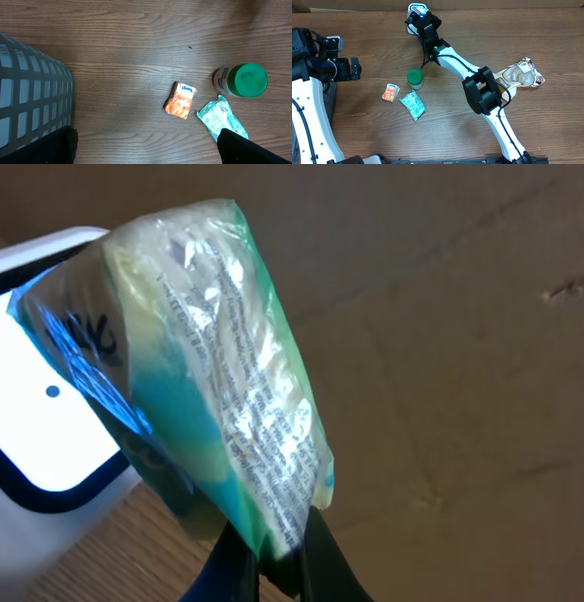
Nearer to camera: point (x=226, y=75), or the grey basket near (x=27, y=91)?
the grey basket near (x=27, y=91)

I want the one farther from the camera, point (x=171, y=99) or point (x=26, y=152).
point (x=171, y=99)

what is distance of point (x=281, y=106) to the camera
approximately 36.7 cm

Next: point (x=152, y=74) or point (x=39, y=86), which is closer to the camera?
point (x=39, y=86)

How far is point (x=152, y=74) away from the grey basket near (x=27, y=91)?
approximately 23.9 cm

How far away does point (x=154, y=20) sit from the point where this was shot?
approximately 35.2 cm

